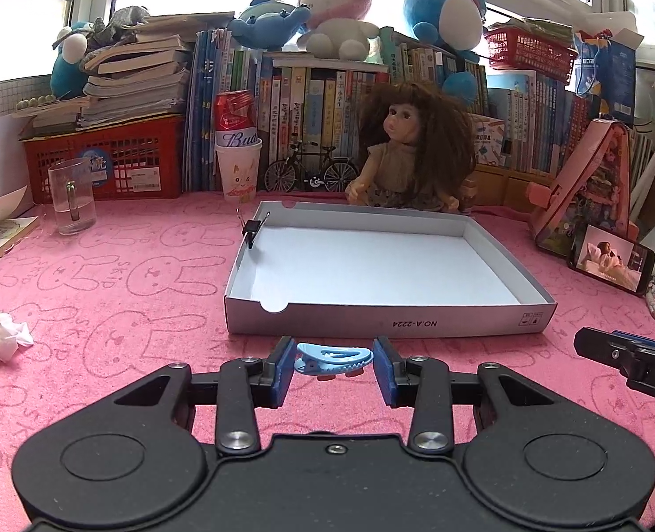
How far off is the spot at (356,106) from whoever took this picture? I'd estimate 55.1 centimetres.
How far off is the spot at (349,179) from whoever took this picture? I'd estimate 58.6 centimetres.
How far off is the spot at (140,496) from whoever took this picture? I'd estimate 3.9 centimetres.
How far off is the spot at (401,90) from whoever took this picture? I'd estimate 44.4 centimetres.
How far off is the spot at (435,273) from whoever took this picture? I'd estimate 36.4 centimetres.
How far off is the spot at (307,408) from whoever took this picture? I'd estimate 19.9 centimetres.
